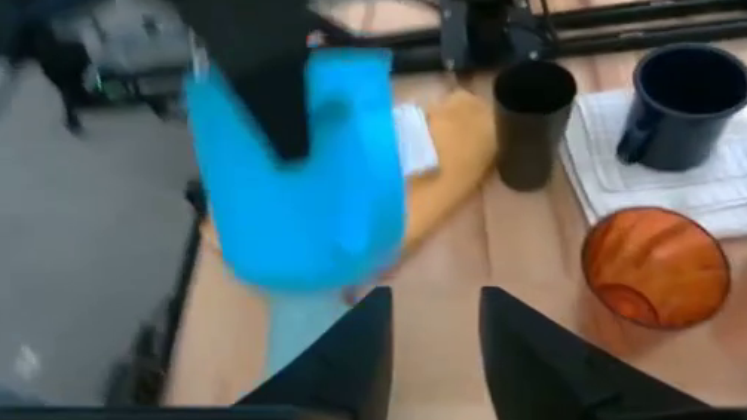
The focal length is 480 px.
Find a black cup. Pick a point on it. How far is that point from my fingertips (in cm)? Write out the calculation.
Where the fingertips would meet: at (443, 305), depth ≈ 10.9 cm
Black cup: at (535, 123), depth ≈ 43.2 cm
Ahead = object depth - fingertip depth = 43.2 - 10.9 = 32.3 cm
Right of the fingertips ≈ 11.4 cm
Down from the fingertips ≈ -10.8 cm
Distance = sqrt(ahead^2 + right^2 + down^2) = sqrt(32.3^2 + 11.4^2 + (-10.8)^2) = 35.9 cm
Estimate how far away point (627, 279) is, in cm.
40.3
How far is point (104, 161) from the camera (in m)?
1.889
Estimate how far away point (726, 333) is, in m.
0.366
